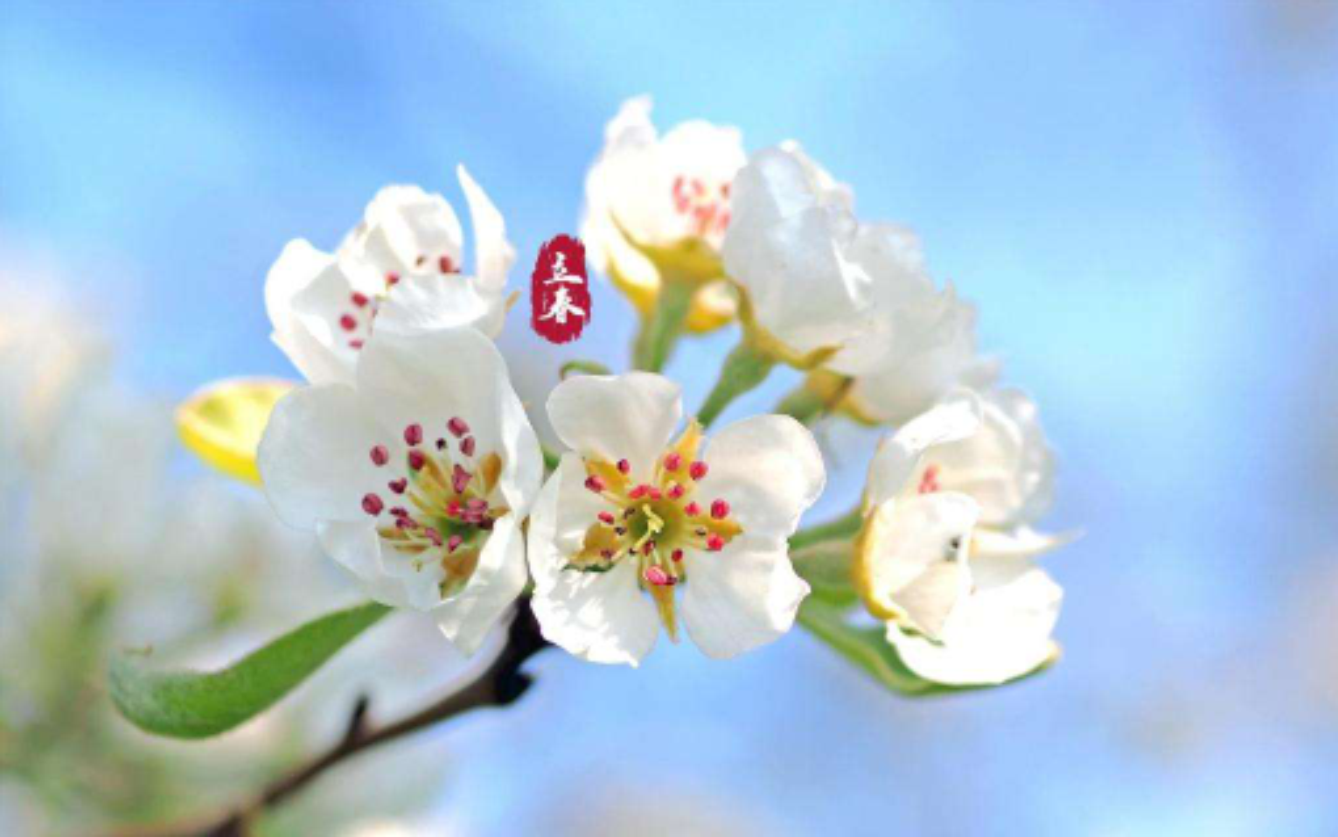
(1) Please tell me the depth of the white petal at (583,594) as seen from the camera.
A) 13.7 cm B) 23.9 cm C) 4.6 cm D) 7.9 cm
Solution: B
(2) is the green leaf at (232,683) closer than 30 cm to the camera
A) Yes B) No
Solution: A
(3) How far are the flower cluster at (633,444) and the white blossom at (413,476) from each other?
A) 4.6 cm B) 2.5 cm
Solution: B
(4) What is the depth value of the white blossom at (413,476)?
A) 12.5 cm B) 24.8 cm
Solution: B
(5) Looking at this photo, is point (431,313) farther from the camera than point (683,213)?
A) No B) Yes
Solution: A
(6) how far away is the flower cluster from the camera in this shot
A) 11.8 cm B) 50.5 cm C) 24.4 cm D) 5.7 cm
Solution: C
(7) Camera distance of point (465,518)?
A) 13.6 cm B) 24.7 cm
Solution: B
(8) From this vantage point, how far off is point (893,247)?
A) 57.2 cm B) 38.8 cm C) 26.3 cm
Solution: C
